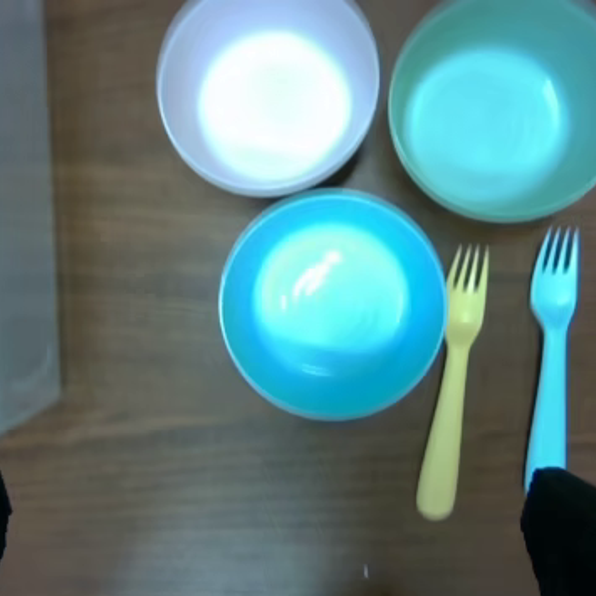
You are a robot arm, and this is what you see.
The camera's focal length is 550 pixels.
If the next step is grabbing the teal cup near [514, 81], which way, right or left in the camera image, should the gripper head?
right
If this photo were turned upside down, which would then appear lower in it: the light blue fork near [554, 284] or the teal cup?
the teal cup
Which vertical line of a 3x3 composition grid lies closer to the teal cup: left or right?
right
In a horizontally flipped print of this photo, which half, left or right, should you tell a friend to check for the light blue fork near [554, 284]?
left
